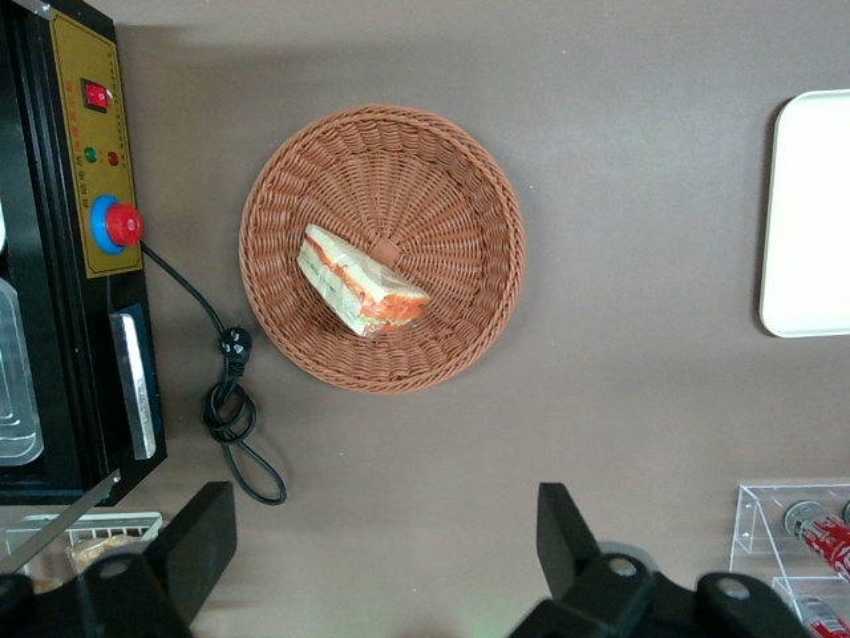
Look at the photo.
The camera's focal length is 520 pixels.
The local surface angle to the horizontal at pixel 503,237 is 61°.
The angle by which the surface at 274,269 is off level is 56°.
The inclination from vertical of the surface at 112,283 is 2°.
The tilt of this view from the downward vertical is 11°.
